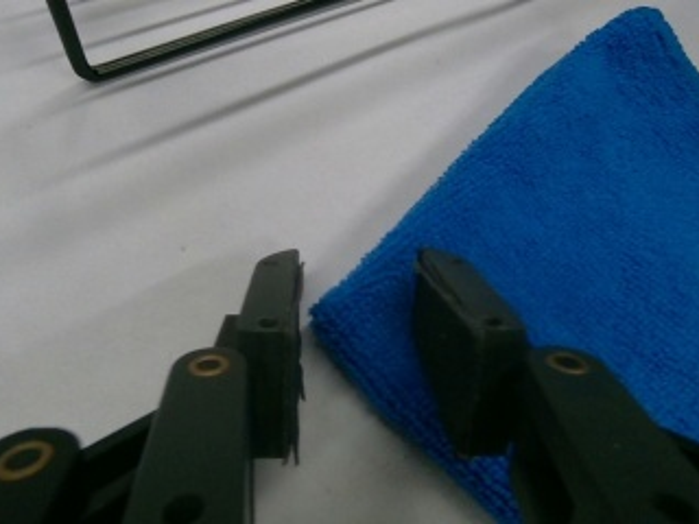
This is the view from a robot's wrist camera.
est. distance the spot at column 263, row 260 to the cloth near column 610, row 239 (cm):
9.5
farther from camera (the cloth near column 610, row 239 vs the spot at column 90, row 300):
cloth near column 610, row 239
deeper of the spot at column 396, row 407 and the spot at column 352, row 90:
spot at column 352, row 90
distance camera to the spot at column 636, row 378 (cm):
10.0
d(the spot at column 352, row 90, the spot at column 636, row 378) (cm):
10.8
